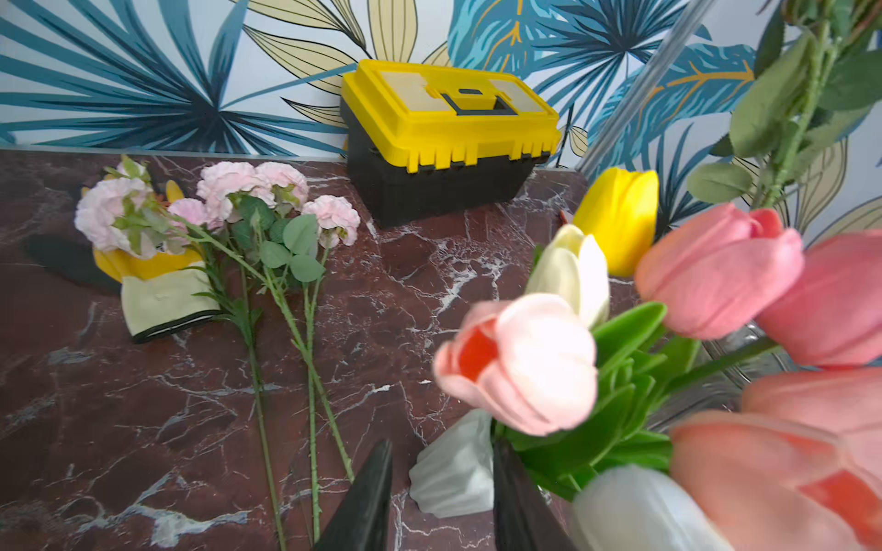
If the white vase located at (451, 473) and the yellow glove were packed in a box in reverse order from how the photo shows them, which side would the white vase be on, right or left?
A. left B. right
A
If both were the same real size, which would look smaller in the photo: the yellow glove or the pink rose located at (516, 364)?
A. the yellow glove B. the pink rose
A
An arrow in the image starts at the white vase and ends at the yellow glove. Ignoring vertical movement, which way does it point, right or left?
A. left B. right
A
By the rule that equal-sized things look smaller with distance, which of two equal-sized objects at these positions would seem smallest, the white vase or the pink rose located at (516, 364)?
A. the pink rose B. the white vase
B
